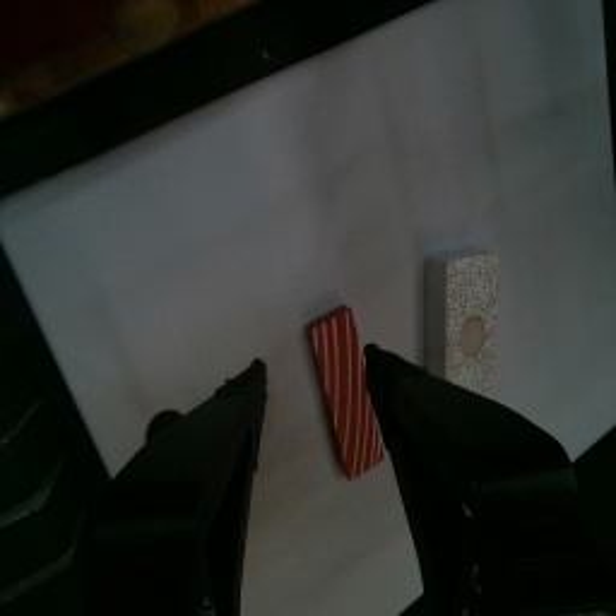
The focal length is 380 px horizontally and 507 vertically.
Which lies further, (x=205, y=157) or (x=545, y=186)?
(x=545, y=186)

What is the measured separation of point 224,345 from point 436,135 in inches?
5.96

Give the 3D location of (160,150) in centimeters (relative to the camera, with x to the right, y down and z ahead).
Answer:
(-7.1, -5.8, 18.0)

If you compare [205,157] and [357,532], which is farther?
[357,532]

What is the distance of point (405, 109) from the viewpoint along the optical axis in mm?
213

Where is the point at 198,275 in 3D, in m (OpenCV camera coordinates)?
(-0.056, -0.013, 0.192)

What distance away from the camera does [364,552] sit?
247 mm

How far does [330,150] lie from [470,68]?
95 mm

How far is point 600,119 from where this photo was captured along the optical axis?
9.88 inches

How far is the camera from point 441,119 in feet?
0.721

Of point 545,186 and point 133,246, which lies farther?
point 545,186

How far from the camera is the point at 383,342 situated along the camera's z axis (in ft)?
0.751

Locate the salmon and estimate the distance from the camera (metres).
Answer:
(345, 424), 0.220 metres

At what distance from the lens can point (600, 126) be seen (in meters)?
0.252

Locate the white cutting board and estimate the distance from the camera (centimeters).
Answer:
[217, 241], 19.3 centimeters

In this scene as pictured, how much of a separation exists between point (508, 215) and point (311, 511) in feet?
0.619

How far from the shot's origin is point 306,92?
0.645 feet

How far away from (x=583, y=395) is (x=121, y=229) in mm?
325

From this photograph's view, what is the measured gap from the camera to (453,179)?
0.227m
